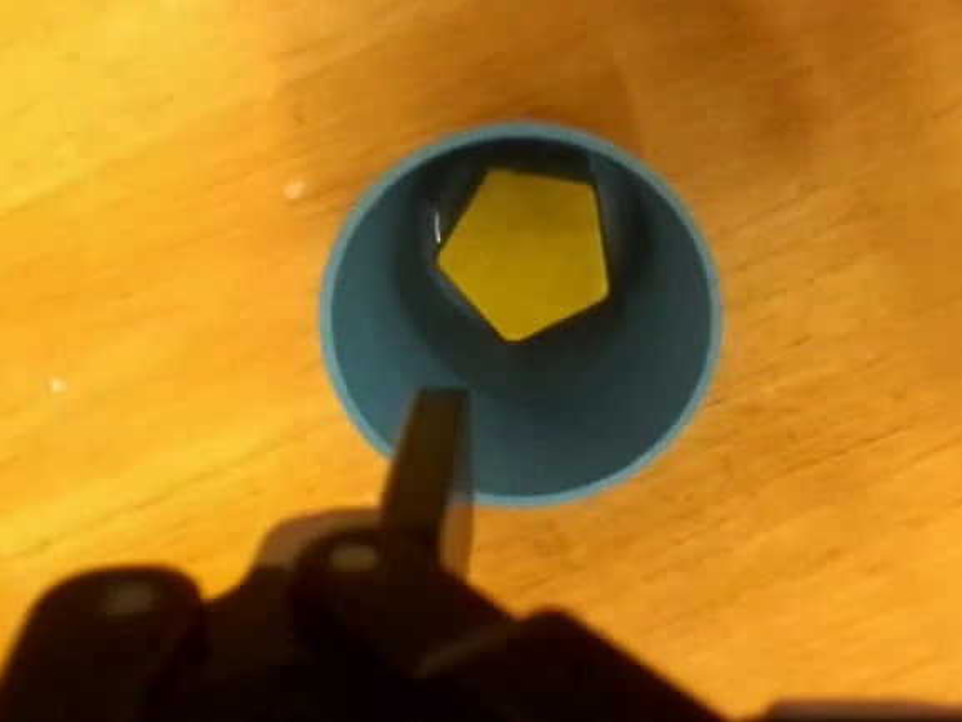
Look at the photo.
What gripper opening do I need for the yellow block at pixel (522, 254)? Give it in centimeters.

4.4 centimeters

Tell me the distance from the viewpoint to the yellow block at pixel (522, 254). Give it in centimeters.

31.5 centimeters

